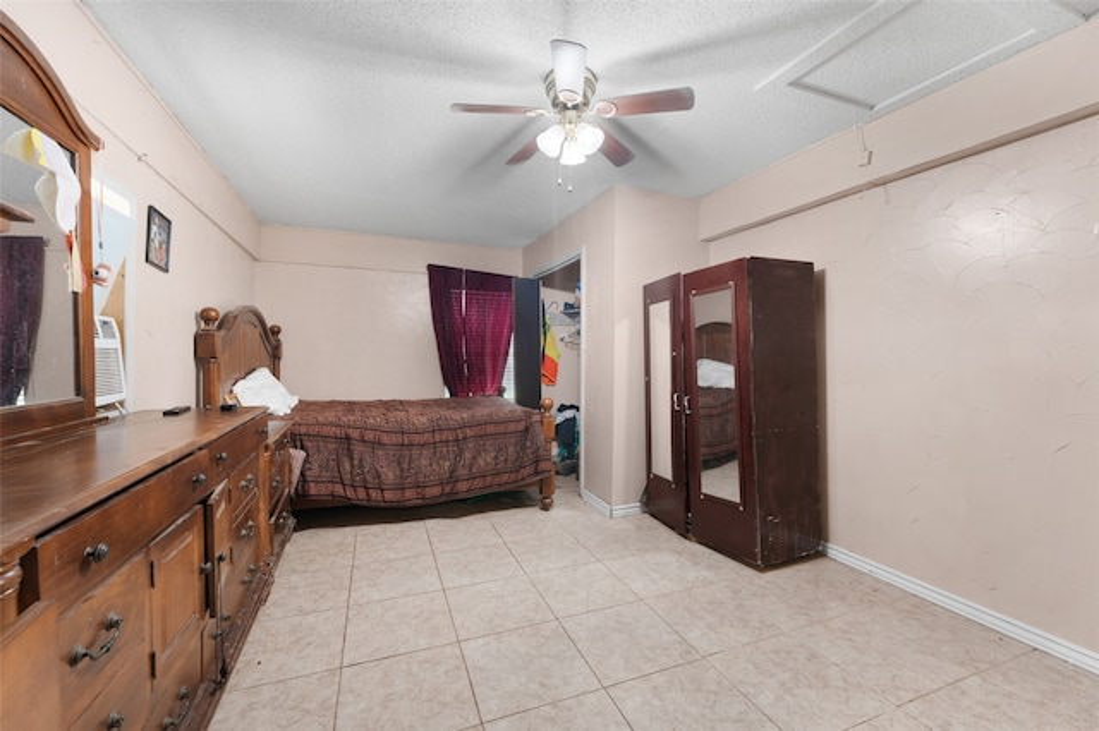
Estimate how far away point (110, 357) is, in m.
1.745
